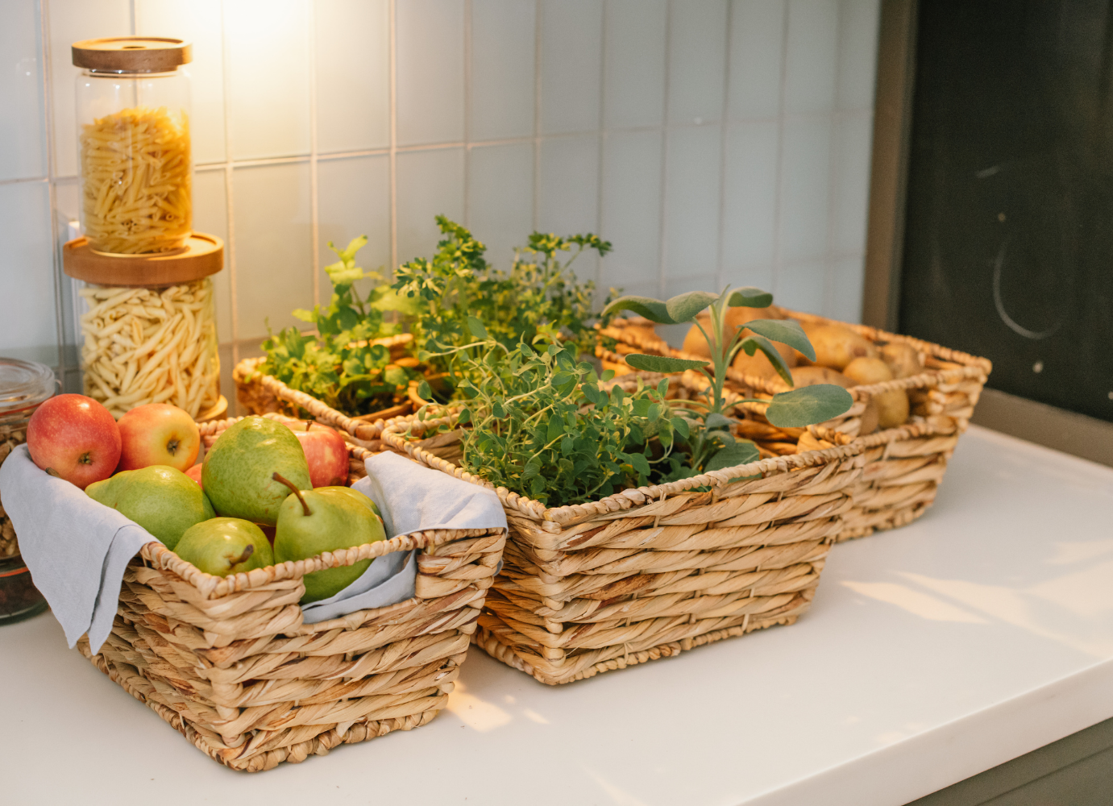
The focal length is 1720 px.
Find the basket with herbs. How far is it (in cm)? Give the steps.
Location: (639, 492)
Opposite edges: (385, 442), (846, 508)
Apparent span = √((846 − 385)² + (508 − 442)²) = 466 px
Real span ≈ 35.5 cm
Depth = focal length × real span ÷ apparent span = 1720 × 35.5 ÷ 466 = 131.0 cm
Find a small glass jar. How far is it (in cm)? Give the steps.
Location: (134, 143)
Opposite edges: (130, 37), (139, 253)
Apparent span = √((139 − 130)² + (253 − 37)²) = 216 px
Real span ≈ 17.3 cm
Depth = focal length × real span ÷ apparent span = 1720 × 17.3 ÷ 216 = 137.8 cm
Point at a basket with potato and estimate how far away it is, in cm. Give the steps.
Location: (878, 415)
Opposite edges: (615, 321), (955, 442)
Apparent span = √((955 − 615)² + (442 − 321)²) = 361 px
Real span ≈ 33.5 cm
Depth = focal length × real span ÷ apparent span = 1720 × 33.5 ÷ 361 = 159.6 cm
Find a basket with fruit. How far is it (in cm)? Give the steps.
Location: (256, 578)
Opposite edges: (20, 449), (447, 689)
Apparent span = √((447 − 20)² + (689 − 449)²) = 490 px
Real span ≈ 34.0 cm
Depth = focal length × real span ÷ apparent span = 1720 × 34.0 ÷ 490 = 119.3 cm
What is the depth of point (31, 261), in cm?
144.8
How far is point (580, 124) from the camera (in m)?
1.73
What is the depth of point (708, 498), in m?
1.29
